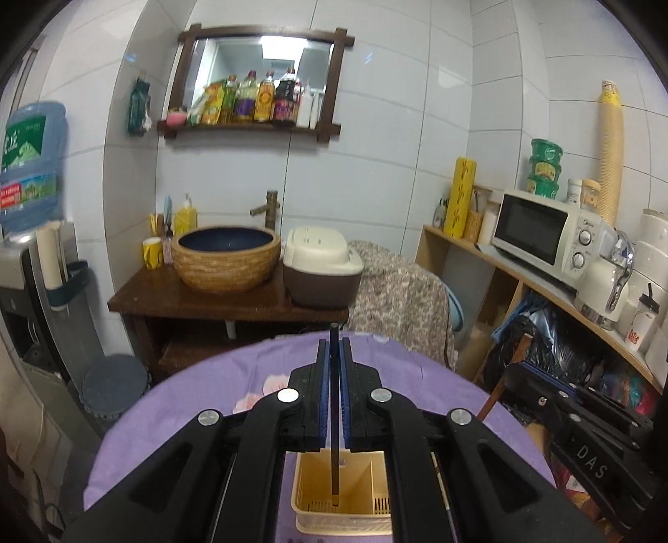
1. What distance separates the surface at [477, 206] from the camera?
~39 inches.
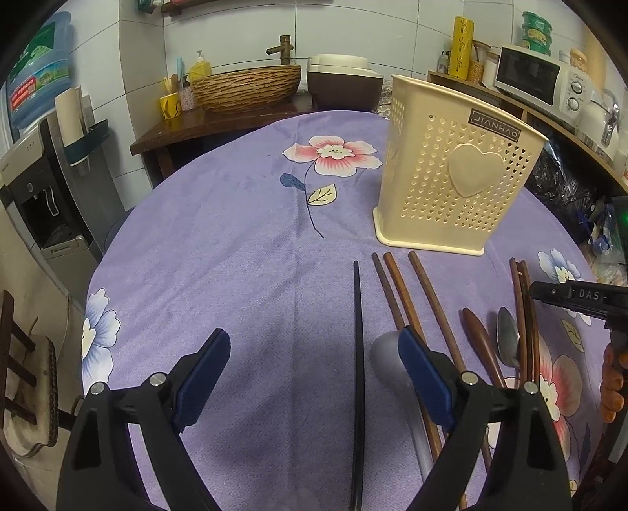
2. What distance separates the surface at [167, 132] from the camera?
~22 inches.
